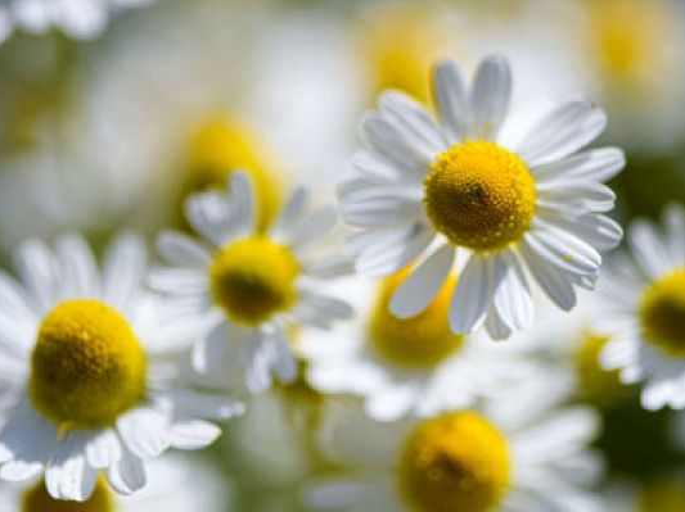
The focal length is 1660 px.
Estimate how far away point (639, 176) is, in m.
0.184
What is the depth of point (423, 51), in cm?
18.6
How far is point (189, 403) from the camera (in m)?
0.129
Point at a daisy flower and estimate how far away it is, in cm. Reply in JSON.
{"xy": [481, 200], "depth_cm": 12.3}
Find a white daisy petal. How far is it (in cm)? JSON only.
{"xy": [490, 96], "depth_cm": 12.7}
